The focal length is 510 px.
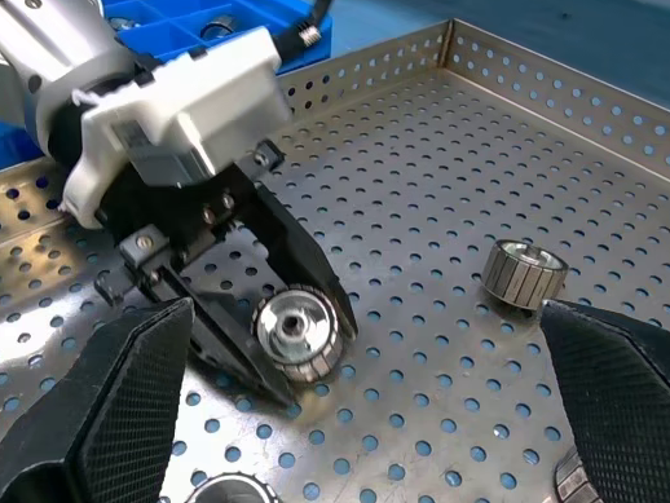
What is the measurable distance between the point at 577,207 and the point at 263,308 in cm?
20.3

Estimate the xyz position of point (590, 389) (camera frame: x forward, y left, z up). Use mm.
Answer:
(86, -43, -23)

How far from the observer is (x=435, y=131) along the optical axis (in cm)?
35.7

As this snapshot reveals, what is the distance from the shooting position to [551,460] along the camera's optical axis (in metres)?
0.196

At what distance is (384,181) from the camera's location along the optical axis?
1.023 feet

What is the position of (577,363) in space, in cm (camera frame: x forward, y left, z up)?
(9.1, -4.3, -2.0)

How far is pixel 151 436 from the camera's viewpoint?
75 millimetres

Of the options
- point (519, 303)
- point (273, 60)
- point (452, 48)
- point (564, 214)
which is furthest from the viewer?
point (452, 48)

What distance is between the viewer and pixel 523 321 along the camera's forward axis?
244 millimetres

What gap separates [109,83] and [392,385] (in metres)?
0.162

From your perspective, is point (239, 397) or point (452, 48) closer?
point (239, 397)

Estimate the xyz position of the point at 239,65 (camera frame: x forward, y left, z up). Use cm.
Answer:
(14.2, 2.7, 5.2)

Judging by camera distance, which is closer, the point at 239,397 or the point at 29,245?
the point at 239,397

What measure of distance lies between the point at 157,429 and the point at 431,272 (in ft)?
0.659

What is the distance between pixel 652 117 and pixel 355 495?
30.5 centimetres

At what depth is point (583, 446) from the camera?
0.286 ft

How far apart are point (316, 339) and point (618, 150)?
26.4cm

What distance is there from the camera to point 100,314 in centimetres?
22.9

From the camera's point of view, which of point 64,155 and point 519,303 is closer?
point 64,155

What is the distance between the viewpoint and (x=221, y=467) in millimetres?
186

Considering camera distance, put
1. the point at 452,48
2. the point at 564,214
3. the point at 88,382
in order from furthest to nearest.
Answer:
the point at 452,48, the point at 564,214, the point at 88,382

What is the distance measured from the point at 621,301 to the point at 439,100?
20.1 cm

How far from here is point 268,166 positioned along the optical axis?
213mm
